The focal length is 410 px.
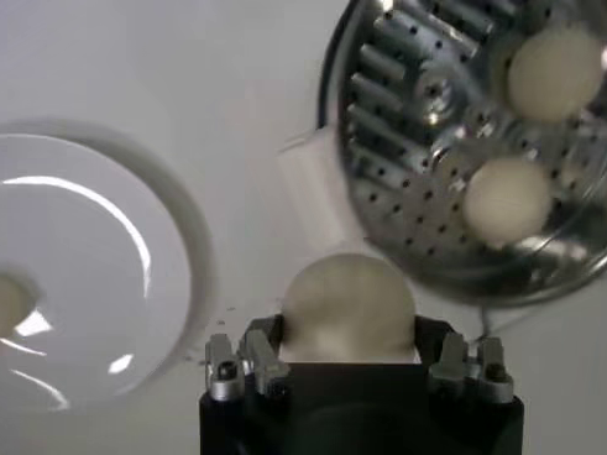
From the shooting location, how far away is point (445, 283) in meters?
0.330

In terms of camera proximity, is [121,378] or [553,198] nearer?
[553,198]

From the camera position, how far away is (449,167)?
362 mm

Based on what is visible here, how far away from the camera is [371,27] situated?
0.327 m

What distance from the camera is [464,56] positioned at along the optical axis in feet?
1.122

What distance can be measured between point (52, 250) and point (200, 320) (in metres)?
0.184

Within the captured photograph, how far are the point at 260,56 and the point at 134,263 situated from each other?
0.278 m

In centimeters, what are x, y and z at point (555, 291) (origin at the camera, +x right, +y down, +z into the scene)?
(20.4, 5.2, 31.8)

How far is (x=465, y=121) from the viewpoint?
1.162ft

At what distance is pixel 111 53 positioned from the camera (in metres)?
0.447

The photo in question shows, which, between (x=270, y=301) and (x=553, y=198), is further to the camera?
(x=270, y=301)

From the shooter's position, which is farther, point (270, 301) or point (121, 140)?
point (270, 301)

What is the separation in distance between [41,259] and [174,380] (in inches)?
8.44

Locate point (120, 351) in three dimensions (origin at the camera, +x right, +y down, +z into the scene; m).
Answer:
(-0.221, 0.151, 0.507)

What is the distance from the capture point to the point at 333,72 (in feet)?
1.032

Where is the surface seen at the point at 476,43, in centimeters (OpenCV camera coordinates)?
(14.8, -15.7, 34.1)

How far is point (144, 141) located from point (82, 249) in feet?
0.464

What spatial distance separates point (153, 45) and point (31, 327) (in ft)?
1.152

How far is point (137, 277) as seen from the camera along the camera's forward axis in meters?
0.491

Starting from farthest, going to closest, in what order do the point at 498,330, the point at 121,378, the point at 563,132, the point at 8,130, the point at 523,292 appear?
1. the point at 498,330
2. the point at 121,378
3. the point at 8,130
4. the point at 563,132
5. the point at 523,292

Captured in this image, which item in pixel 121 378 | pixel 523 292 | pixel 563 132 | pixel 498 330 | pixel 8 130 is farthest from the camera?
pixel 498 330

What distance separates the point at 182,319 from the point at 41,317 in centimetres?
16.2

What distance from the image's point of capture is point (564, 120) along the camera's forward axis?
36.1 centimetres
